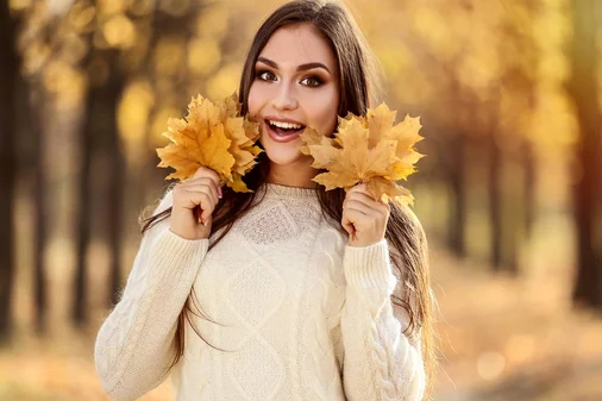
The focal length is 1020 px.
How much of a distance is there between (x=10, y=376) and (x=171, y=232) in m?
9.14

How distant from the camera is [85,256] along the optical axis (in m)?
18.4

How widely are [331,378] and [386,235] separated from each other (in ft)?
2.09

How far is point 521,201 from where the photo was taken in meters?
34.6

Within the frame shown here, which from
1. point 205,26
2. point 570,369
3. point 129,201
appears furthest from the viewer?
point 129,201

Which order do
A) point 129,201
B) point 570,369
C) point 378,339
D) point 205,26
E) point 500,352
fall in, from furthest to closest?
point 129,201
point 205,26
point 500,352
point 570,369
point 378,339

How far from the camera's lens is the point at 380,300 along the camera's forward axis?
344 centimetres

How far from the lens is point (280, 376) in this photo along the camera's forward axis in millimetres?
3428

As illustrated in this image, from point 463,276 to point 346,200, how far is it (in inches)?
1084

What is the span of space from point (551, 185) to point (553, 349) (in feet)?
172

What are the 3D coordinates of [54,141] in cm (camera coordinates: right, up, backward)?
(-929, 224, -3852)

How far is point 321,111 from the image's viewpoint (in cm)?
368

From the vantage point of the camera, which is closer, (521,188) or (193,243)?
(193,243)

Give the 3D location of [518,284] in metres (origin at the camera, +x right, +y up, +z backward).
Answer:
(5.73, -2.23, -26.69)

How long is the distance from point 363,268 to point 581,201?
15.6 metres

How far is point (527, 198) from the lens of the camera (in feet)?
102

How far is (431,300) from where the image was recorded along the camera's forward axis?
154 inches

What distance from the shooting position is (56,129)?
116 feet

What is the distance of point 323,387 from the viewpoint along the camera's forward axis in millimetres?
3453

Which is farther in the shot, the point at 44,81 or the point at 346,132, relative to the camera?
the point at 44,81

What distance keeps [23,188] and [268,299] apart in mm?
14866

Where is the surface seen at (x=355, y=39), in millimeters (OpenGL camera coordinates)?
(207, 613, -3882)
